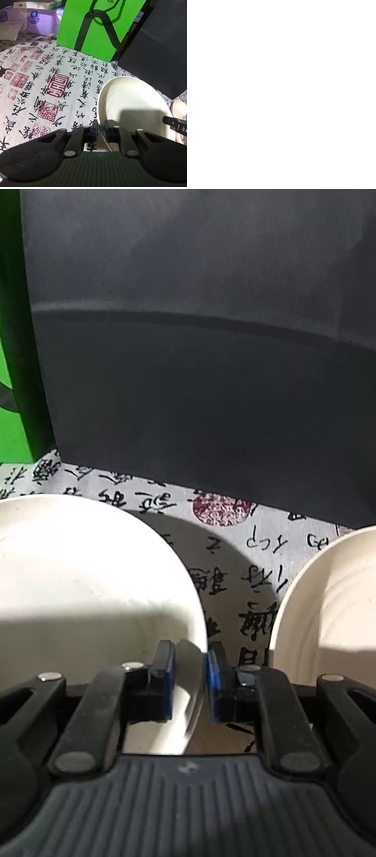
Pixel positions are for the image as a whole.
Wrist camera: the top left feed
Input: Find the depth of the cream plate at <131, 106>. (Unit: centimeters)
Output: roughly 22.4 cm
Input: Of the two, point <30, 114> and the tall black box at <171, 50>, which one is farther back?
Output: the tall black box at <171, 50>
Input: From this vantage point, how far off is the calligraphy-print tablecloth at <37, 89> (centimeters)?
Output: roughly 19.3 cm
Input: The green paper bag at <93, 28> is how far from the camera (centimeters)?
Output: roughly 24.6 cm
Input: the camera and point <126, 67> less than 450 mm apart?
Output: yes
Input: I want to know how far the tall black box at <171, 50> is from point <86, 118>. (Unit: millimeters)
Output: roughly 287 mm
